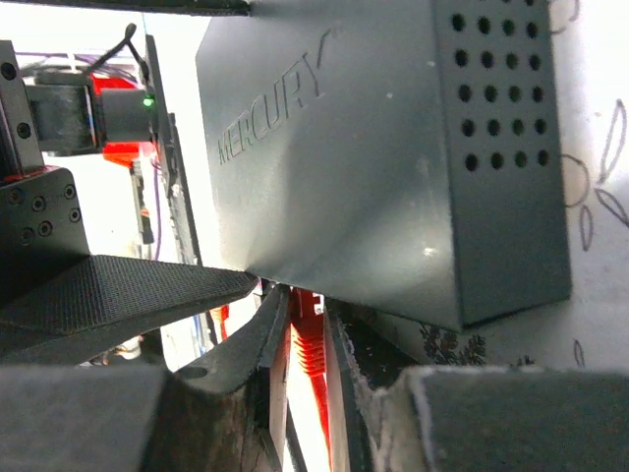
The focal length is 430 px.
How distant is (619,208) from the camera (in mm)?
62

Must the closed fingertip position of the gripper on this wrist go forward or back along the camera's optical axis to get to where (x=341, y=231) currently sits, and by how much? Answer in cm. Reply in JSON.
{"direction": "back", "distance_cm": 5.8}

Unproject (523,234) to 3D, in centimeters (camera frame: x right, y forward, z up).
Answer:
(3.3, 6.6, 0.0)

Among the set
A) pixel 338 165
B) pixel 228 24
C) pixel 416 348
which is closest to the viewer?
pixel 338 165

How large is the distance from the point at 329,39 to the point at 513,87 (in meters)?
0.036

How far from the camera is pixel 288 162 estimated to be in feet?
0.366

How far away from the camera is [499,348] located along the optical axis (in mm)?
87

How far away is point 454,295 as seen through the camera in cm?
6.2

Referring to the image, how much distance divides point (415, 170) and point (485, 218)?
1.3 centimetres

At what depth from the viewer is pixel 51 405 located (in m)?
0.032

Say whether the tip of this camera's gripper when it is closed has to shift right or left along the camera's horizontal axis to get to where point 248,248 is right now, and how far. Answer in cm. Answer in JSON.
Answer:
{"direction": "left", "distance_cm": 2.3}

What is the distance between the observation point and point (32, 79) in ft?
1.385

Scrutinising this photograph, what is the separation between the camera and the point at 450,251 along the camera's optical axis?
61 mm

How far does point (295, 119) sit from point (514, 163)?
5.4 cm

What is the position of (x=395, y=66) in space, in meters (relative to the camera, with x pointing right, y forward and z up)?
(0.013, 0.067, 0.027)

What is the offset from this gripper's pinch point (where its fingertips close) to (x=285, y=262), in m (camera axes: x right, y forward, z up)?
(-0.007, -0.024, 0.012)

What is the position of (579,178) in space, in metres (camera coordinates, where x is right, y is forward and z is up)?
(0.042, 0.067, 0.009)

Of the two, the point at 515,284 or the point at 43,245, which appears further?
the point at 43,245

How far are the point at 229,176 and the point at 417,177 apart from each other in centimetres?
11.5

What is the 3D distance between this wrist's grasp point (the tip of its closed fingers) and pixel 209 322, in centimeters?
28.7

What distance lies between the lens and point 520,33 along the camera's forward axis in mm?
66

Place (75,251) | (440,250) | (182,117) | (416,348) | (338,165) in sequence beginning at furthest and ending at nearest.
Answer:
1. (182,117)
2. (75,251)
3. (416,348)
4. (338,165)
5. (440,250)

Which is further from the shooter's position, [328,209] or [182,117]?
[182,117]

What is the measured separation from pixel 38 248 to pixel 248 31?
0.362 ft

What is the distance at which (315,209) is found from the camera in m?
0.101

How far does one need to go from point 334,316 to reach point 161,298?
72mm

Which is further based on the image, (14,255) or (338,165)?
(14,255)
